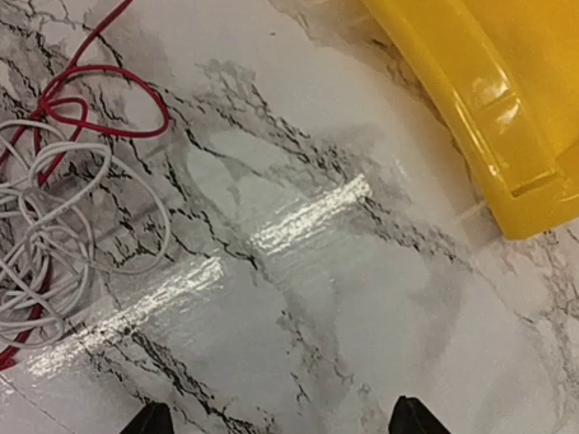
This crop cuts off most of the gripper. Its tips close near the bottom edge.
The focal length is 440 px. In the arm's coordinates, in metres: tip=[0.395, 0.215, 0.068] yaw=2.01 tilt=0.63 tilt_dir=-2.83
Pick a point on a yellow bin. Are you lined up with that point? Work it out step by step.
Yellow bin: pixel (540, 15)
Going straight down, the gripper lands at: (268, 374)
Error right in the picture: about 0.135 m
Error up in the picture: about 0.155 m
Picture right, in the arm's axes = (cos(yaw), sin(yaw)) = (cos(2.01), sin(2.01)) = (-0.425, 0.905)
Picture up, in the arm's axes = (-sin(yaw), cos(yaw)) = (-0.905, -0.425)
Move = error right * picture right + error up * picture up = 0.135 * (-0.425, 0.905) + 0.155 * (-0.905, -0.425) = (-0.198, 0.056) m
New position = tip + move = (0.395, 0.215) + (-0.198, 0.056) = (0.197, 0.271) m
Length of the move = sqrt((-0.198)^2 + 0.056^2) = 0.206 m
Lined up (within 0.02 m)? 0.206 >= 0.02, so no
